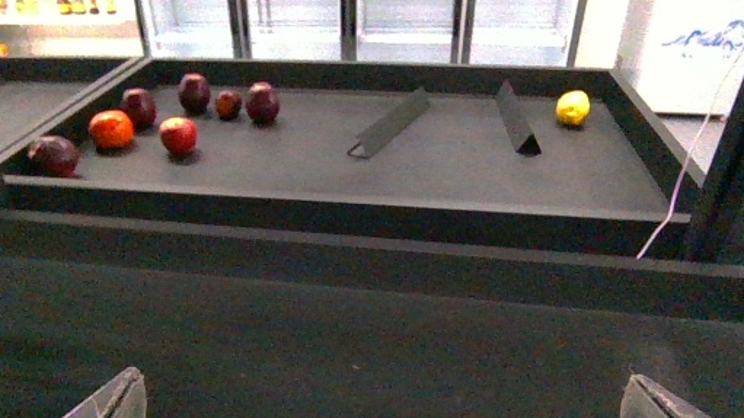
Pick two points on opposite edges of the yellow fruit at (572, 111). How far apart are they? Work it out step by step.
True size ~ 8.2 cm
Edge pixels: (572, 91), (572, 128)
Size in pixels = 128 - 91 = 37 px
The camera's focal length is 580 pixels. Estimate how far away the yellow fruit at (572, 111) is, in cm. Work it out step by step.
Depth = focal length * true size / size in pixels = 580 * 8.2 / 37 = 128.5 cm
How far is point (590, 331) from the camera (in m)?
0.73
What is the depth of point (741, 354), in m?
0.69
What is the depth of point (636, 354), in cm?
69.6
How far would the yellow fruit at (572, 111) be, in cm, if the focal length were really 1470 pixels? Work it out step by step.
Depth = focal length * true size / size in pixels = 1470 * 8.2 / 37 = 325.8 cm
